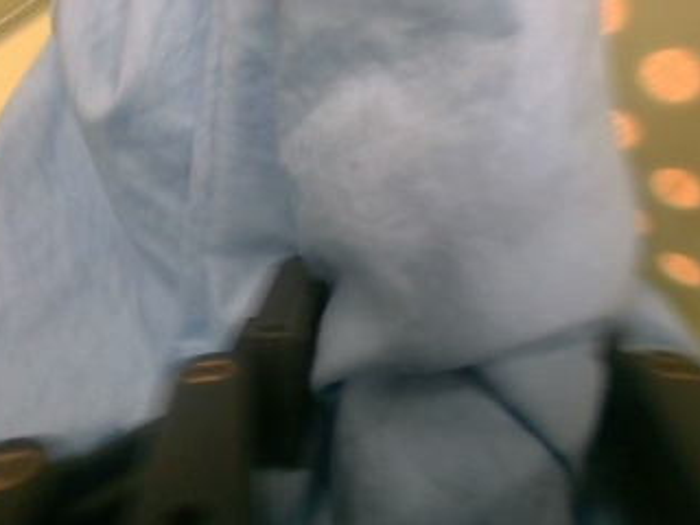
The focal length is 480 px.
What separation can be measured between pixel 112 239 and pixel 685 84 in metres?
0.112

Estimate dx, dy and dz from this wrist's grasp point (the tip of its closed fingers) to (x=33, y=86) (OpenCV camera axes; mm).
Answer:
(-88, -48, 0)

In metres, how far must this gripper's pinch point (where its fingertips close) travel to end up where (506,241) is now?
0.042

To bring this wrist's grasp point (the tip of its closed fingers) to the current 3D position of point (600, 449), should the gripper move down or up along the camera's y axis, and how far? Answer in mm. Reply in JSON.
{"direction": "down", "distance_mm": 21}

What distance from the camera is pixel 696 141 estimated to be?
2.83 inches

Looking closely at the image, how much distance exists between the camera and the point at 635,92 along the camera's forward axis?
0.244ft

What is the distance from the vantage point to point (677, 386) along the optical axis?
61 mm

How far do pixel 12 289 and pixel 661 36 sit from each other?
0.130m

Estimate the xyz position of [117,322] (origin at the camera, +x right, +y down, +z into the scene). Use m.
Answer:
(-0.050, 0.013, 0.103)

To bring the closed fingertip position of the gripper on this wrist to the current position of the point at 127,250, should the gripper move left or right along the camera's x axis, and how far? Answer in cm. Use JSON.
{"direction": "left", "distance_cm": 6.3}

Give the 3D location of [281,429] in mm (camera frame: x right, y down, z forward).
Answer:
(-10, 25, 70)

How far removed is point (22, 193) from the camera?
108mm

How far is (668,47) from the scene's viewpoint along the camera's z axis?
6.6 cm

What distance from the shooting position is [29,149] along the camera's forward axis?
109 mm

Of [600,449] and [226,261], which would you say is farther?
[226,261]

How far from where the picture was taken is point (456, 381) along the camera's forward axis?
0.250ft

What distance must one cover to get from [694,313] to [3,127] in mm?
152

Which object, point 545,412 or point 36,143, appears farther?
point 36,143

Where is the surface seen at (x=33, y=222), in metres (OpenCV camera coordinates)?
(-0.071, -0.009, 0.107)

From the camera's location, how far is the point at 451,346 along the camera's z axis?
0.245 ft

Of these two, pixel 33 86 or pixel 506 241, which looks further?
pixel 33 86

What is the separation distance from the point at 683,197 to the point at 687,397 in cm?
3.9

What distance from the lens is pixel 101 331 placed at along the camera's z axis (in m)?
0.103

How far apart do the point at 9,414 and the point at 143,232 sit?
0.152 feet
